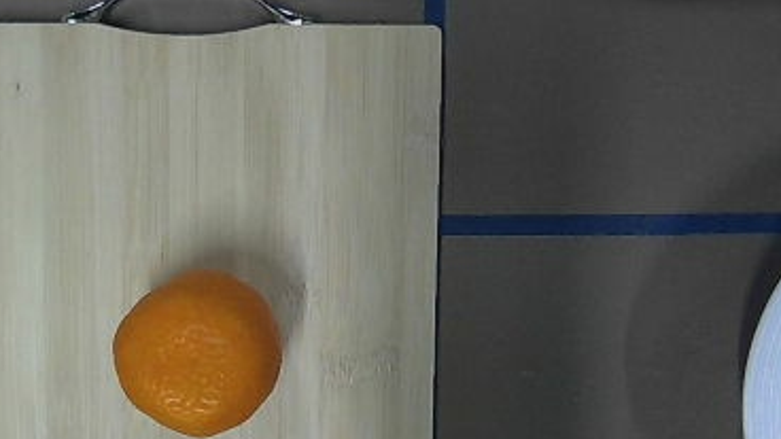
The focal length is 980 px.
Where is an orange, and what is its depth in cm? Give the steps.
Location: (198, 342)
Opposite edges: (142, 411), (257, 295)
Span in the image = √((257 - 142)² + (411 - 295)²) = 163 px
Physical span ≈ 7.0 cm
Distance from the camera = focal length × physical span / span in the image = 980 × 7.0 / 163 = 42.1 cm
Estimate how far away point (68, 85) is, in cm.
46.6
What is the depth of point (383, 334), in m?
0.47
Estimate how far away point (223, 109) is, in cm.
46.5
